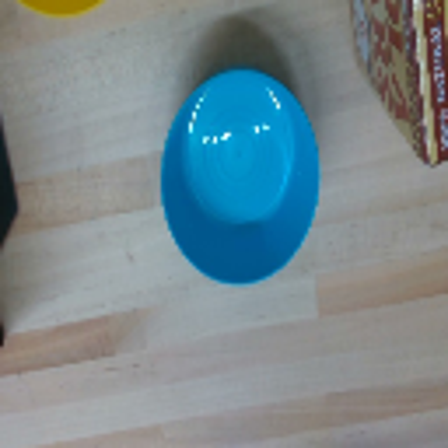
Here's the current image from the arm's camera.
By my estimate, the blue bowl is 36.3 cm from the camera.
The blue bowl measures 12.0 cm across.
The Euclidean distance from the blue bowl seen at (243, 176) to the patterned box seen at (407, 71) measures 15.8 cm.
From where the picture was taken, the patterned box is about 23.0 cm away.
